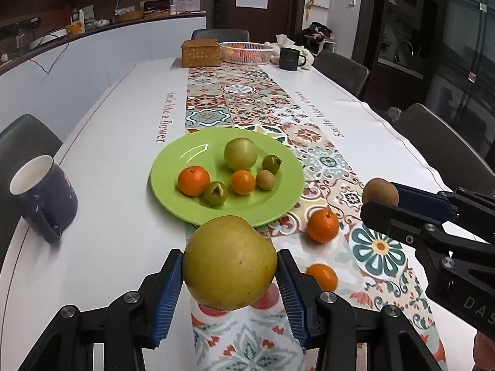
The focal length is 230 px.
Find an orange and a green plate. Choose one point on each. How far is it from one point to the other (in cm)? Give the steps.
Orange: pixel (194, 178), depth ~ 28.2 cm
Green plate: pixel (202, 148), depth ~ 37.2 cm
Offset in the image plane ~ 5.8 cm
Depth offset = 37.2 - 28.2 = 9.0 cm
Straight-line distance = sqrt(offset in the image plane**2 + depth offset**2) = sqrt(5.8**2 + 9.0**2) = 10.7 cm
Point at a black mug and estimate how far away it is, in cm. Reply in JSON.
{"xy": [44, 193], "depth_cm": 21.0}
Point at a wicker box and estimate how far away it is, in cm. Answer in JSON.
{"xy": [200, 53], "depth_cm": 77.2}
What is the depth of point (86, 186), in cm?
32.0
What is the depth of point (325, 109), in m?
0.55
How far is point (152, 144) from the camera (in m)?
0.40
